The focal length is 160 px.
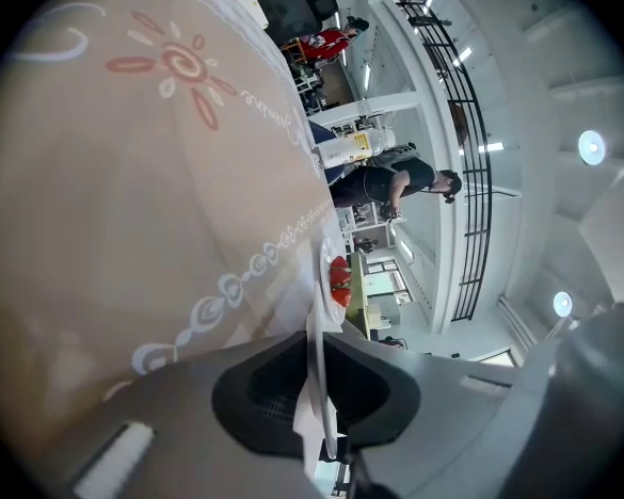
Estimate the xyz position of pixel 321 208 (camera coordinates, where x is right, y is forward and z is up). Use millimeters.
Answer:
(19, 321, 83)

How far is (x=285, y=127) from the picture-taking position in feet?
0.704

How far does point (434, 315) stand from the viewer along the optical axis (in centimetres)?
330.3

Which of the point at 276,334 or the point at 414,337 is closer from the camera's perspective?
the point at 276,334

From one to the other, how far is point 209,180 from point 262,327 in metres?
0.094

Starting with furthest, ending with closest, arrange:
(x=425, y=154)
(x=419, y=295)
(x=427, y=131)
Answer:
(x=419, y=295)
(x=425, y=154)
(x=427, y=131)

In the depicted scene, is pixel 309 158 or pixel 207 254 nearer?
pixel 207 254

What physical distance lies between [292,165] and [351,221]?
113.54 inches

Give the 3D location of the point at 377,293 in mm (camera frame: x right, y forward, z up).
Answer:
(1840, 4276, -1252)

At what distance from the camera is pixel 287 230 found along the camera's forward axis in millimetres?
158

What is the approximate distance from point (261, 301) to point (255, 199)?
0.244ft

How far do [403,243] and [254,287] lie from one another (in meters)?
4.908

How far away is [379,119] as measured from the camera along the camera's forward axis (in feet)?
7.322

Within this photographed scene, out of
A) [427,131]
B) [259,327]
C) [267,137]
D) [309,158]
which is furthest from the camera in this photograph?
[427,131]

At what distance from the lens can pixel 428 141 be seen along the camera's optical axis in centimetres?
205.5

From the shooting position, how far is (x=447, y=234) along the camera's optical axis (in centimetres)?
251.9

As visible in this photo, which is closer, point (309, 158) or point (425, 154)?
point (309, 158)

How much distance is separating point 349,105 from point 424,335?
206.76 inches

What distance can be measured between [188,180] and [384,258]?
490.9cm

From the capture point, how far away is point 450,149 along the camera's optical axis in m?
1.874

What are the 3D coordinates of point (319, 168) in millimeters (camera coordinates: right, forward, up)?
(19, 395, 209)

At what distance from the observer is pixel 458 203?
220.6 centimetres

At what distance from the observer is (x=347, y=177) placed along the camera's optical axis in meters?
1.297
